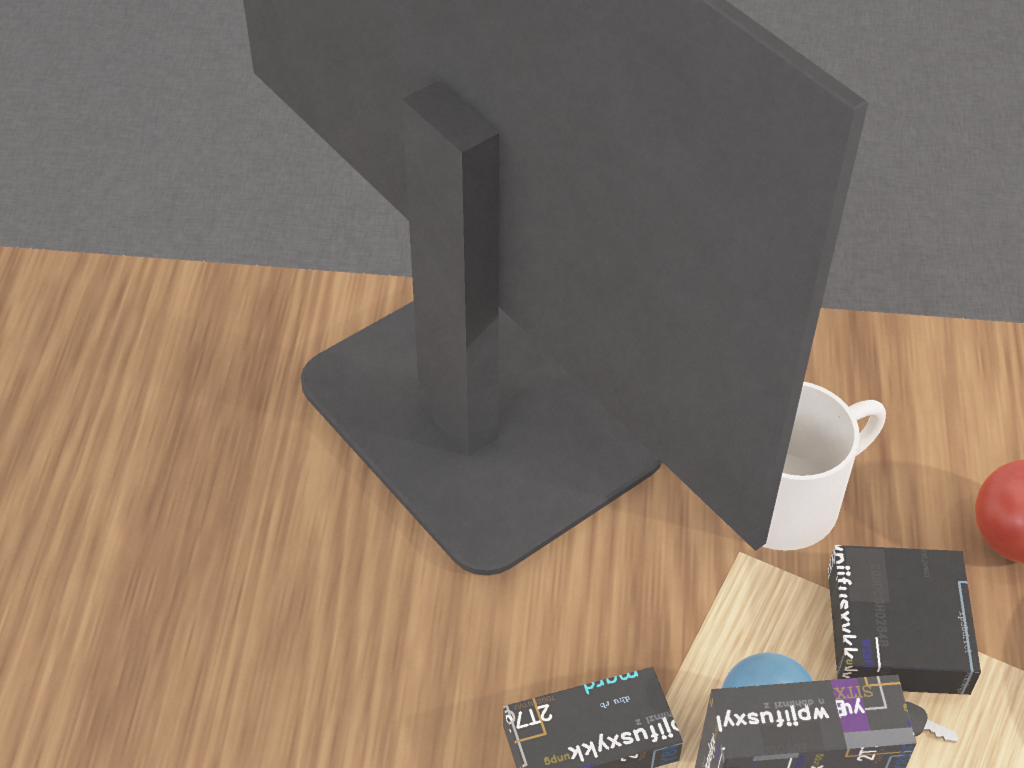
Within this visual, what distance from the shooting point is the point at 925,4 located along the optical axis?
8.792 ft

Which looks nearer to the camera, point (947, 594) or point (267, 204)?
point (947, 594)

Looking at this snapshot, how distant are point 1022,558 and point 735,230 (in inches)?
15.28

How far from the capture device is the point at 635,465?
106.1 centimetres

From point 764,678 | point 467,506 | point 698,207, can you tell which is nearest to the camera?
point 698,207

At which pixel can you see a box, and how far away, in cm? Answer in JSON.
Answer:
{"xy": [904, 617], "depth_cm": 96.7}

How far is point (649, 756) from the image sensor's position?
91.9cm

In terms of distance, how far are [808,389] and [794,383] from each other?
0.886ft

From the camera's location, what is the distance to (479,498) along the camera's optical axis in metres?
1.043

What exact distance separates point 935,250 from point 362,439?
4.755 feet

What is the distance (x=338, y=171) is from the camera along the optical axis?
2411 millimetres

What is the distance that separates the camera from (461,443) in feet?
3.491

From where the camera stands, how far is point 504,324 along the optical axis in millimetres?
1140

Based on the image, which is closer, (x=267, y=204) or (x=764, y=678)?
(x=764, y=678)

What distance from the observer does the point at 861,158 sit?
7.999 feet

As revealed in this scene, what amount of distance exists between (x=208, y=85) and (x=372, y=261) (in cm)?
47.4

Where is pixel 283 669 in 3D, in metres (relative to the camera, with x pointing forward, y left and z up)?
(0.974, 0.139, -0.173)

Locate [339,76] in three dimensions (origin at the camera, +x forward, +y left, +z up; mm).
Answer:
(1002, 108, 192)
